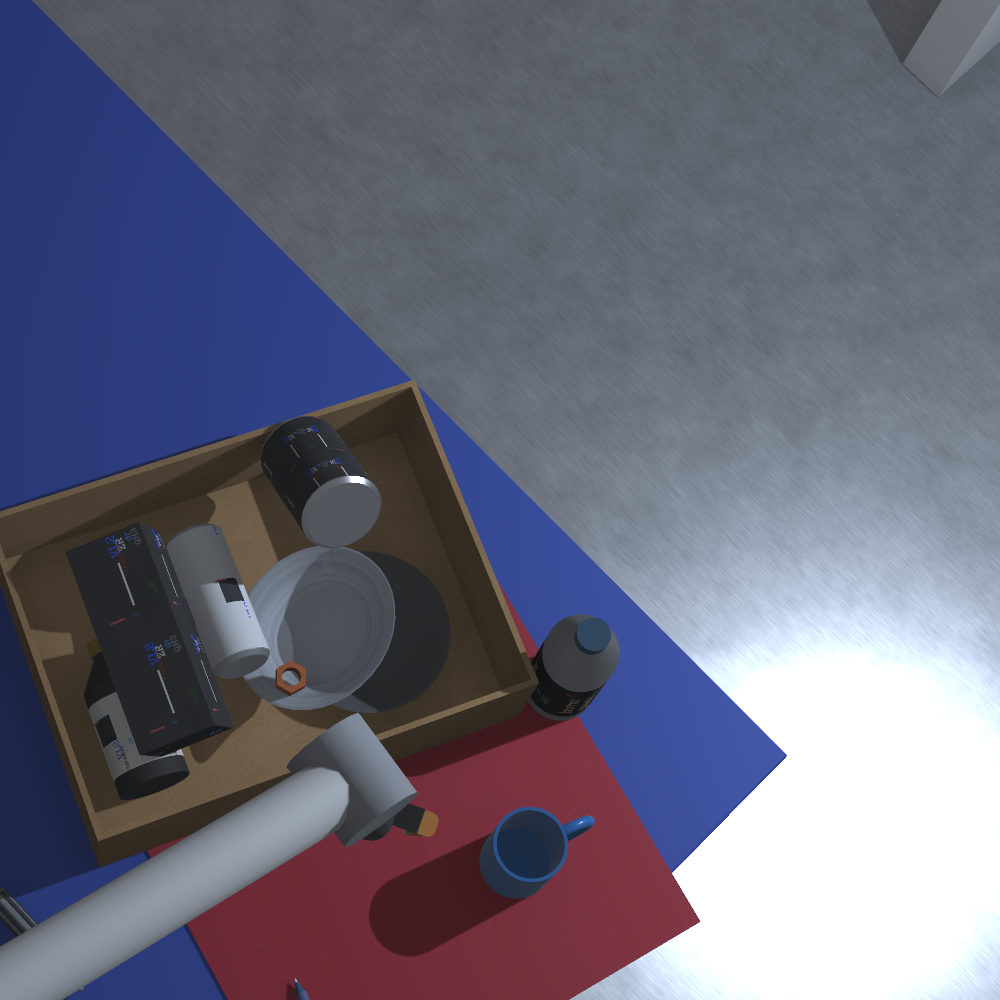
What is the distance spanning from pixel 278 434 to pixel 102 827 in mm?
378

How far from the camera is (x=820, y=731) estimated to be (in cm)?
300.0

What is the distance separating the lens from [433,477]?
2.172 metres

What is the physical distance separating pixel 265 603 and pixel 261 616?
0.041 ft

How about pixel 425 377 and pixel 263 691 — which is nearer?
pixel 263 691

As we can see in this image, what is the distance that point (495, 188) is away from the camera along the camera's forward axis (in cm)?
318.3

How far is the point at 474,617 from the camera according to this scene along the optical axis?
2194 millimetres

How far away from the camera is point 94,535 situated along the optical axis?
7.135 ft

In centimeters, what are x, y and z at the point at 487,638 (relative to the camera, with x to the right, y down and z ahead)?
(-1.1, 12.7, 217.2)

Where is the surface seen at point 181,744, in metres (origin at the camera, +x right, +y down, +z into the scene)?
(-0.271, 0.208, 2.022)

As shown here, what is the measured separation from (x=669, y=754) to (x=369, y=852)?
0.293m

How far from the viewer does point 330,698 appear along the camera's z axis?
6.818 feet

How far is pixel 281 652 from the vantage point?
2133 millimetres

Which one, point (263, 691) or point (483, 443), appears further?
point (483, 443)

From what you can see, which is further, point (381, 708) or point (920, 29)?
point (920, 29)

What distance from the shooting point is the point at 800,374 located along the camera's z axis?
3.160 metres

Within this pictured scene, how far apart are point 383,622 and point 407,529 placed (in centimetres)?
15.1
